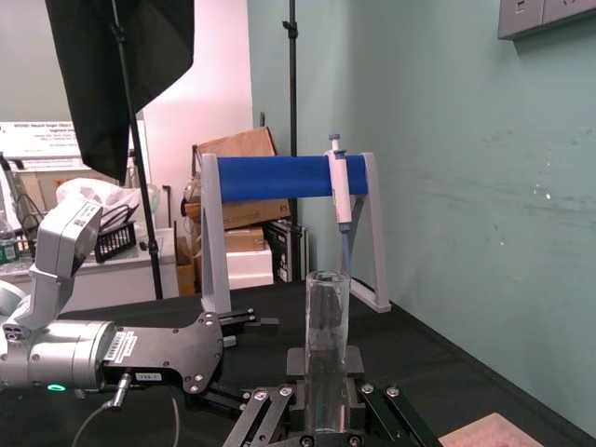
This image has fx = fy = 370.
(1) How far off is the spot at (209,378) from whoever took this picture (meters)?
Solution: 0.299 metres
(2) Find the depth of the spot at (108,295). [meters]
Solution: 1.152 metres
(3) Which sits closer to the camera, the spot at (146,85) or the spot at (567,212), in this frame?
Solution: The spot at (567,212)
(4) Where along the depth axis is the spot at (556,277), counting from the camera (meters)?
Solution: 0.675 metres
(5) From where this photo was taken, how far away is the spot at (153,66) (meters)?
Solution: 1.102 metres
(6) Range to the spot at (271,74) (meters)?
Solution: 2.171 metres
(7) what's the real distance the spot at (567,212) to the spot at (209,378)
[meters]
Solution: 0.662 metres
